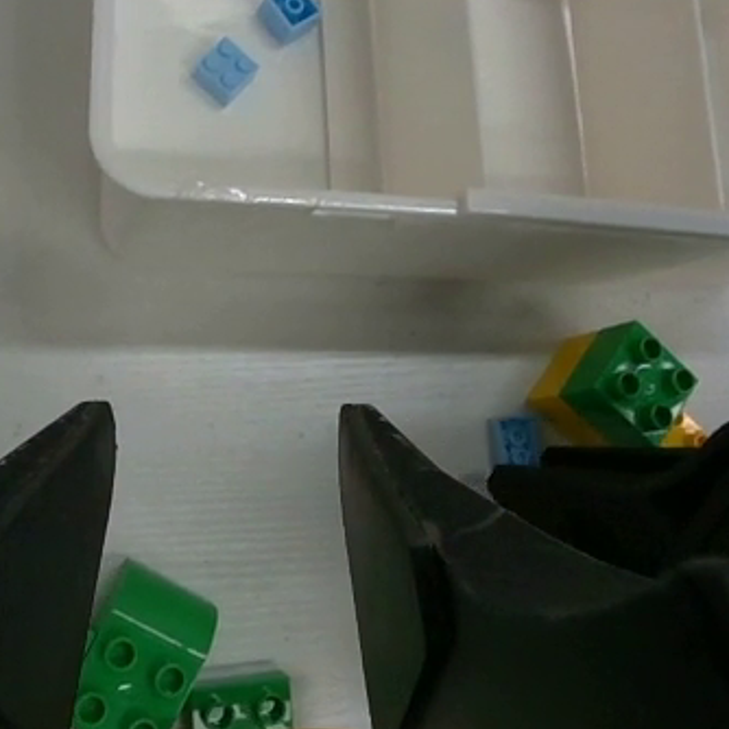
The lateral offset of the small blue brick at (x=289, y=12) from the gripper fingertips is 0.5 in to the right.
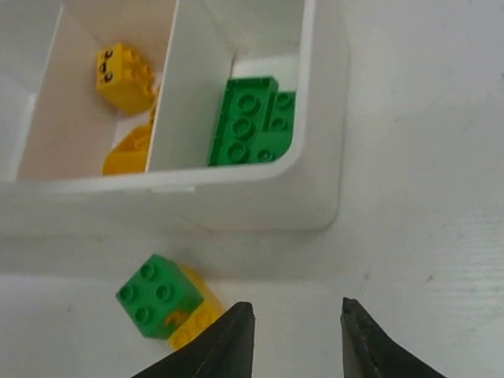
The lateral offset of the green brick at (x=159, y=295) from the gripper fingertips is 2.9 in to the left.
